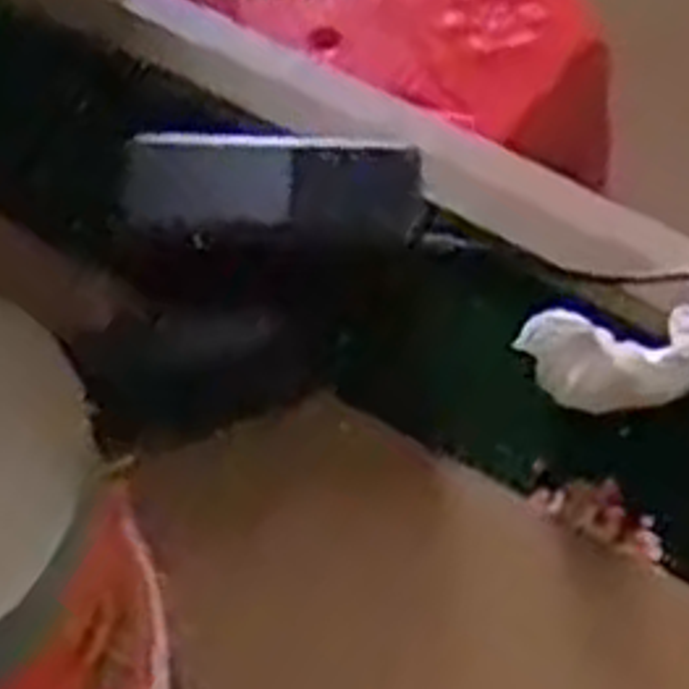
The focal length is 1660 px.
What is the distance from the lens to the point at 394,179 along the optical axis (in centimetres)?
71.4

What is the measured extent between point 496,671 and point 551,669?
0.022 metres

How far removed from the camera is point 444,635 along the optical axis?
0.670 meters

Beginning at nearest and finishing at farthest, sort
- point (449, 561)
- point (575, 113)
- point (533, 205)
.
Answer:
point (449, 561), point (533, 205), point (575, 113)

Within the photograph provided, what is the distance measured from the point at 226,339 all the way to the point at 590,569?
0.575 feet

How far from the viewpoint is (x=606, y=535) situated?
0.676m

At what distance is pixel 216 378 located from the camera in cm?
68.8

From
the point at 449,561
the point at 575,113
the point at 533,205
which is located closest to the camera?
the point at 449,561

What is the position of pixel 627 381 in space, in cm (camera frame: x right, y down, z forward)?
(11.6, 1.5, 68.9)

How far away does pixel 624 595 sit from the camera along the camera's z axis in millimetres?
672

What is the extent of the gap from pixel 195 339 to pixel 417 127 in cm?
16.2

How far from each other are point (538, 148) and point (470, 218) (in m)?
0.304

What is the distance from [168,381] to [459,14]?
0.456m

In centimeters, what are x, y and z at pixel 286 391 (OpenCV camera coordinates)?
(-2.4, 1.9, 68.7)

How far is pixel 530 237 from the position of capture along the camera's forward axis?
0.752 metres

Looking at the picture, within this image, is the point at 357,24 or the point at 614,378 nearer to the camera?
the point at 614,378

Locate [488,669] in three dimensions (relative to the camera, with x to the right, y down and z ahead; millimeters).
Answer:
(56, 126, 668)

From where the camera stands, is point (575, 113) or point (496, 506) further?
point (575, 113)

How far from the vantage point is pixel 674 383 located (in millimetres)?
686

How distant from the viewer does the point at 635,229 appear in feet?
2.454

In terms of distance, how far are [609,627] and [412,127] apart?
25.0cm

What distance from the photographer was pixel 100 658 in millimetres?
516
